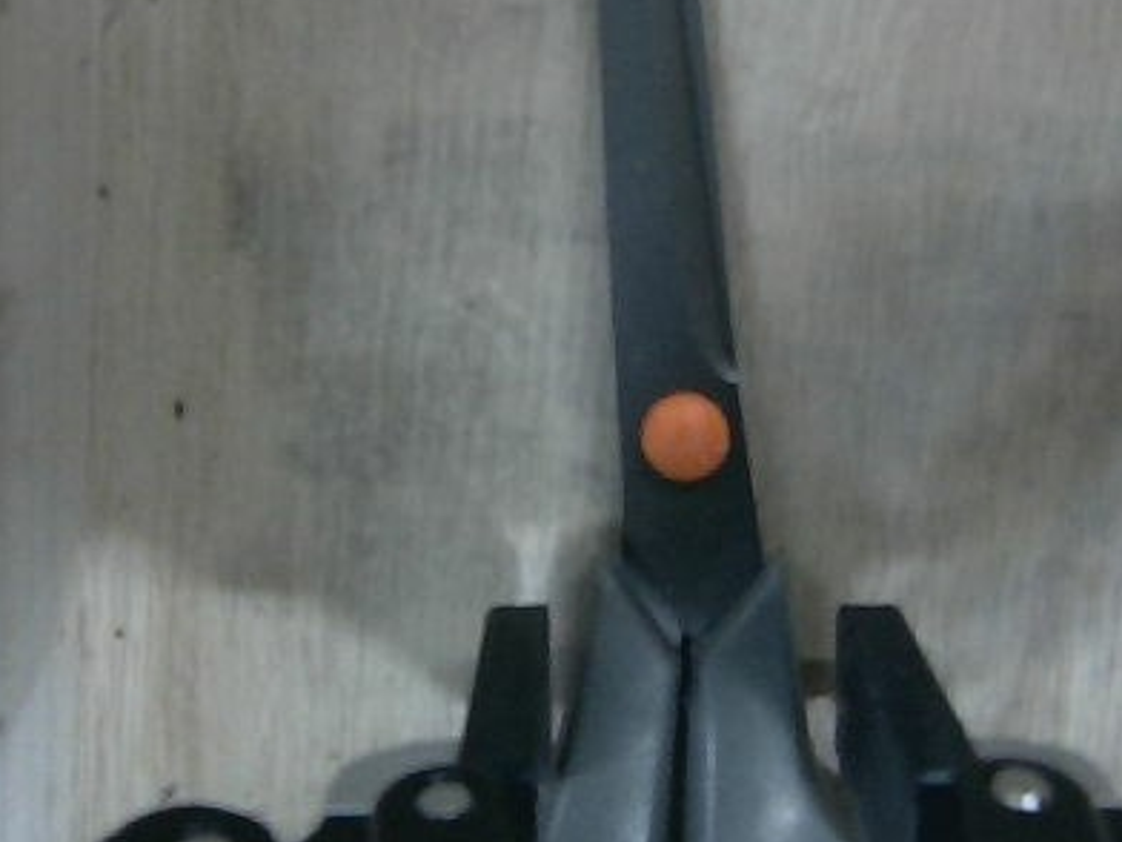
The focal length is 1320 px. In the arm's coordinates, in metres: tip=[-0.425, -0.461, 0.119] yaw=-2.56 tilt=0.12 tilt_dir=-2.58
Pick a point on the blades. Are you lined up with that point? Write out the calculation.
Blades: pixel (656, 270)
Where the gripper would land: (694, 776)
Offset right in the picture ≈ -0.007 m
Offset up in the picture ≈ 0.063 m
Picture right, in the arm's axes = (cos(yaw), sin(yaw)) = (cos(-2.56), sin(-2.56)) = (-0.836, -0.549)
Picture up, in the arm's axes = (-sin(yaw), cos(yaw)) = (0.549, -0.836)
Move = offset right · picture right + offset up · picture up = -0.007 · (-0.836, -0.549) + 0.063 · (0.549, -0.836) = (0.040, -0.049) m
New position = tip + move = (-0.425, -0.461) + (0.040, -0.049) = (-0.385, -0.510) m
Distance to move = √(0.040² + (-0.049)²) = 0.063 m
Lined up (within 0.02 m)? 0.063 ≥ 0.02, so no
